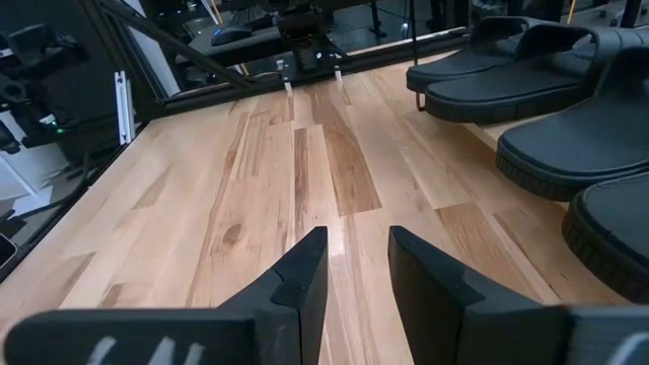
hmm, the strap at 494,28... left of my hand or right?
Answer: right
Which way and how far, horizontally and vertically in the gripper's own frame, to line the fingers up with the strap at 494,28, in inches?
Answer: 8.2 in to the right and 3.8 in up
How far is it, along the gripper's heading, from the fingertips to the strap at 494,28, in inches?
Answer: 15.2 in
